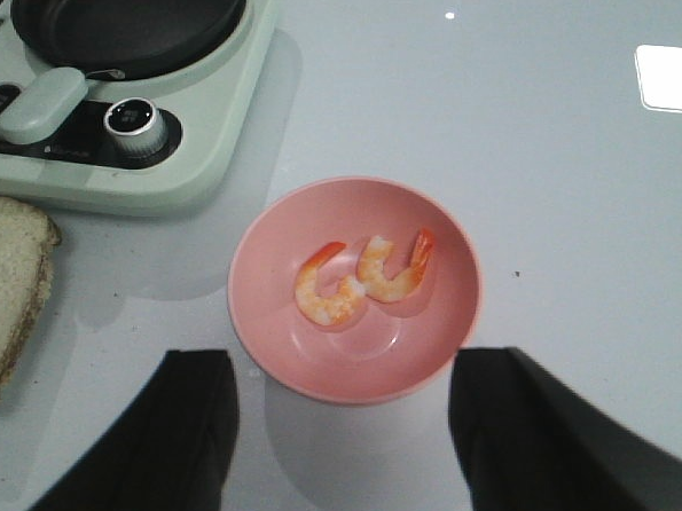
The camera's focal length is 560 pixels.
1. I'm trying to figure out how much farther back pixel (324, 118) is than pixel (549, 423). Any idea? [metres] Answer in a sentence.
How much farther pixel (324, 118) is than pixel (549, 423) from the camera: 0.347m.
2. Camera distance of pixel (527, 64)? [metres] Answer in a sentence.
The camera depth at pixel (527, 64) is 0.460m.
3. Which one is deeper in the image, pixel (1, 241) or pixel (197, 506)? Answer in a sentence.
Of pixel (197, 506) and pixel (1, 241), the one with the larger depth is pixel (1, 241).
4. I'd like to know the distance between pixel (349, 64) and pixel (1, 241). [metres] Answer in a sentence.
The distance separating pixel (349, 64) and pixel (1, 241) is roughly 0.289m.
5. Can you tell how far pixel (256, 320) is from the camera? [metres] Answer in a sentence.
Seen from the camera, pixel (256, 320) lies at a depth of 0.309m.
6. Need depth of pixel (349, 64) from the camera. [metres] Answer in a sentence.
From the lens, pixel (349, 64) is about 0.467m away.
